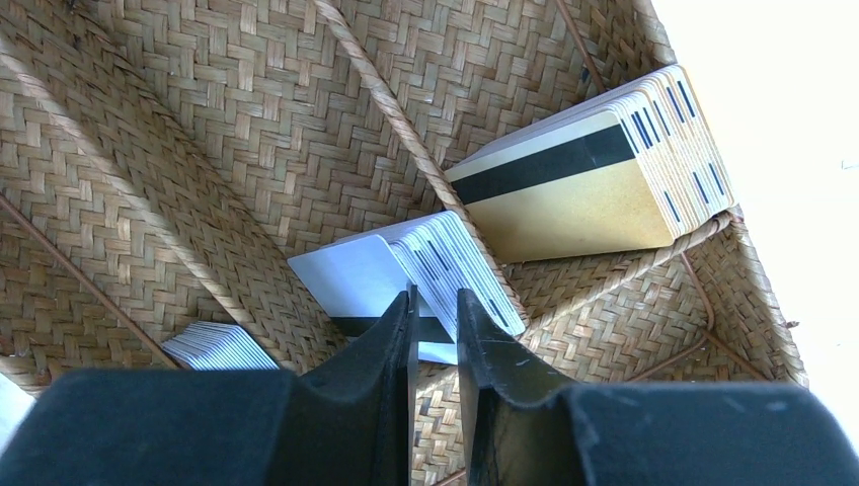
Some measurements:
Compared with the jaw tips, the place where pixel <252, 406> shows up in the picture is lower.
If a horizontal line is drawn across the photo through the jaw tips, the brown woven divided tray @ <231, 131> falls above it.
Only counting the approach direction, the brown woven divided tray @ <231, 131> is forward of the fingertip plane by 8.2 centimeters.
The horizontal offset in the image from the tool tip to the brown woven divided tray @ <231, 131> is 9.2 centimeters left.
